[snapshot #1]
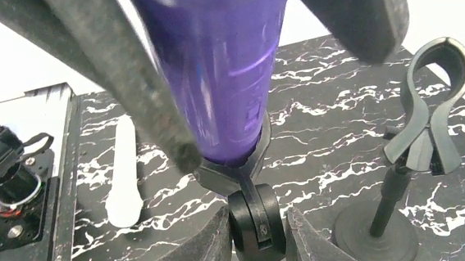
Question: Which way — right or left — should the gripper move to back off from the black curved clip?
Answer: left

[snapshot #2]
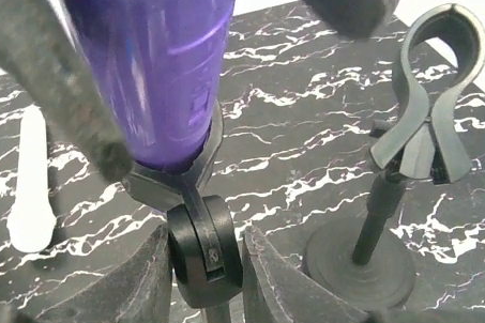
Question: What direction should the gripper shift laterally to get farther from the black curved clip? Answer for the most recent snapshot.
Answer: left

